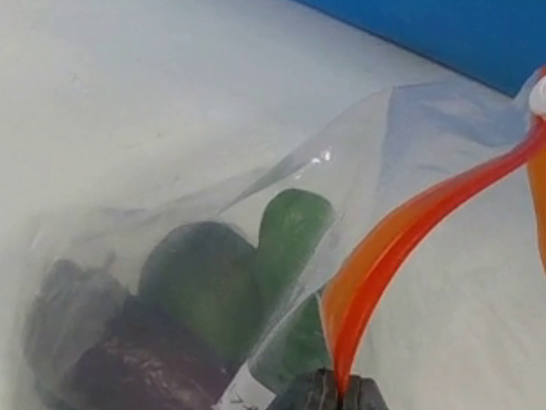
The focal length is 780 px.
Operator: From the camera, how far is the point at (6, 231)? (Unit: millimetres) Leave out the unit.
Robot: 370
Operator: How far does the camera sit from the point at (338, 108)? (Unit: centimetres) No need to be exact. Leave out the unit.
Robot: 47
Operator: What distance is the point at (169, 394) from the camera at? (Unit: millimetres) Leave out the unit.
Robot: 338
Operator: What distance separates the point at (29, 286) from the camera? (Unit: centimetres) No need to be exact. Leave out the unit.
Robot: 36
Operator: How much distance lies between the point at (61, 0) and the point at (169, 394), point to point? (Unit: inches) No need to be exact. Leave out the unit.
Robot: 8
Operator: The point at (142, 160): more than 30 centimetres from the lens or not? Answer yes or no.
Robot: yes
